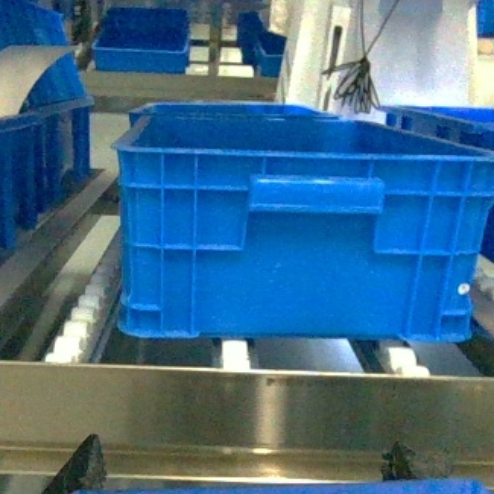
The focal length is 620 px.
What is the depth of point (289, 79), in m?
1.649
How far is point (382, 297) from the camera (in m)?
0.522
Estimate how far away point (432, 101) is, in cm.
150.3
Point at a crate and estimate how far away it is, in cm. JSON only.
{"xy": [307, 239], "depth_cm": 49.8}
